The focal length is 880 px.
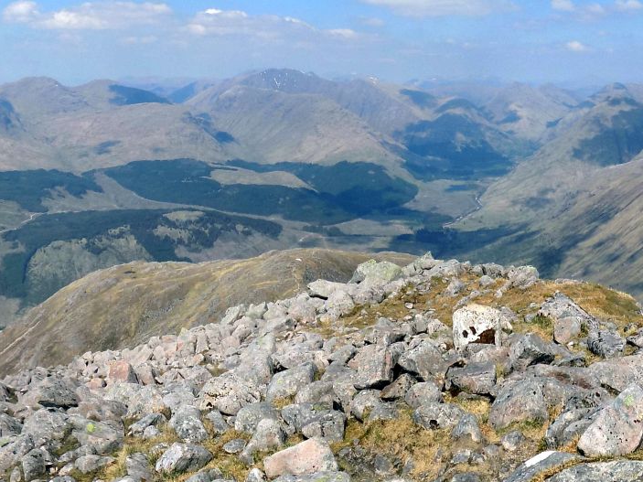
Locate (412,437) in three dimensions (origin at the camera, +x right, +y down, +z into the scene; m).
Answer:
(3.21, 7.36, 34.26)

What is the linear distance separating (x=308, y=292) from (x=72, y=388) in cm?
3266

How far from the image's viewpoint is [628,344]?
4435cm

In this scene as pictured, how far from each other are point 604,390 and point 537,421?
162 inches

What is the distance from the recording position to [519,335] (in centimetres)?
4288

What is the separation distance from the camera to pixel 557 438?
32.0 m

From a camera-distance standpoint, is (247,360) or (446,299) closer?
(247,360)

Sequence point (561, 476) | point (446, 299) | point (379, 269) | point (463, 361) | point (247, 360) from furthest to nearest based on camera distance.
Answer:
1. point (379, 269)
2. point (446, 299)
3. point (247, 360)
4. point (463, 361)
5. point (561, 476)

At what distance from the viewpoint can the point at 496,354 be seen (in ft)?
135

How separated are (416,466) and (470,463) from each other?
5.89ft

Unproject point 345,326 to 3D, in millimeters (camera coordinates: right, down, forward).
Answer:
(1363, 5724, 60002)

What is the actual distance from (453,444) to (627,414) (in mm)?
5824

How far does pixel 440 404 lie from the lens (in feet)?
117

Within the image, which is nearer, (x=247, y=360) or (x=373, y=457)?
(x=373, y=457)

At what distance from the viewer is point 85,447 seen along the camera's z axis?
1389 inches

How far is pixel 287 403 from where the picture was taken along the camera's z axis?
131 ft

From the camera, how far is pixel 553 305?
51.2m

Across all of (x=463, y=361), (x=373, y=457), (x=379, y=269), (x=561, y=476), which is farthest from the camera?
(x=379, y=269)

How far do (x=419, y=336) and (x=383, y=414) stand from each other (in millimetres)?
12063

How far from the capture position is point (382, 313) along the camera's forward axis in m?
63.5

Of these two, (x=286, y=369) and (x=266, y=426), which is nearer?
(x=266, y=426)

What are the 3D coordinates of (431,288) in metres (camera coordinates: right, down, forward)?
(7.89, 3.60, 69.33)

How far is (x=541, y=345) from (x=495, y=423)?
827 cm
